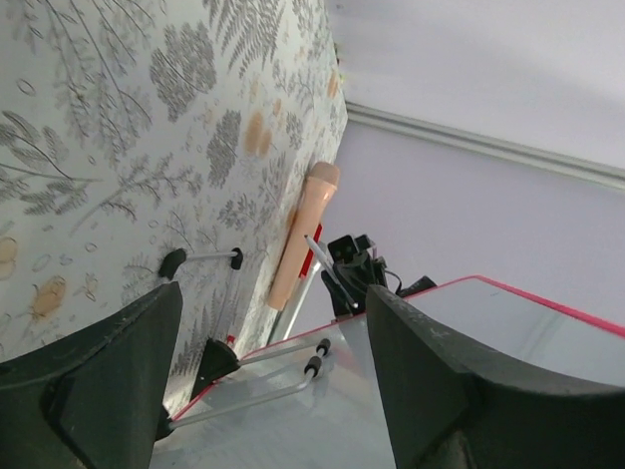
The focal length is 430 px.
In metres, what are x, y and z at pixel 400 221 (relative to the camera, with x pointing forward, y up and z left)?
(0.886, 0.027, -0.175)

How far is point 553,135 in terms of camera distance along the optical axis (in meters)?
0.75

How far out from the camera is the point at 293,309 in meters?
0.79

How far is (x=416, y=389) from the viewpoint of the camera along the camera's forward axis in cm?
9.4

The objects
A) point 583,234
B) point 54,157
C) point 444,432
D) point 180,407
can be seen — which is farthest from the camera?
point 583,234

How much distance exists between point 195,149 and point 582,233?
80.4 cm

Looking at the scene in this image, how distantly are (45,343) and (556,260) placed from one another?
0.87 metres

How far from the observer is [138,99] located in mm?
206

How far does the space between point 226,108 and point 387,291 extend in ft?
0.74

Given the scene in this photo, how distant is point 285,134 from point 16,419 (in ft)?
1.47

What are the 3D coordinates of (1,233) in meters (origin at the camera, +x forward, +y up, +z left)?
(0.150, 0.001, 0.116)

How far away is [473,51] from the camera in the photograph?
0.55 metres

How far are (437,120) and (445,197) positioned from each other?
150mm

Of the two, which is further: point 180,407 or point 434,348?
point 180,407

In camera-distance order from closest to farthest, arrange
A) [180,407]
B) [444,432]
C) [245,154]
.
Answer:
[444,432], [245,154], [180,407]

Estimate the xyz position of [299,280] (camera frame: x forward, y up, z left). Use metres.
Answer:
(0.794, -0.086, 0.026)

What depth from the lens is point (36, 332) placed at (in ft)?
0.60

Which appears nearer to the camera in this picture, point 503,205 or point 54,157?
point 54,157

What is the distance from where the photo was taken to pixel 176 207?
11.03 inches

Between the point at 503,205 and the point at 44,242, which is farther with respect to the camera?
the point at 503,205

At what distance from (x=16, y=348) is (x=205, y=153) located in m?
0.17

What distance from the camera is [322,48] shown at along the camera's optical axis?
52.2 centimetres

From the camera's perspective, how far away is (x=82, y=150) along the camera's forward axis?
0.587ft
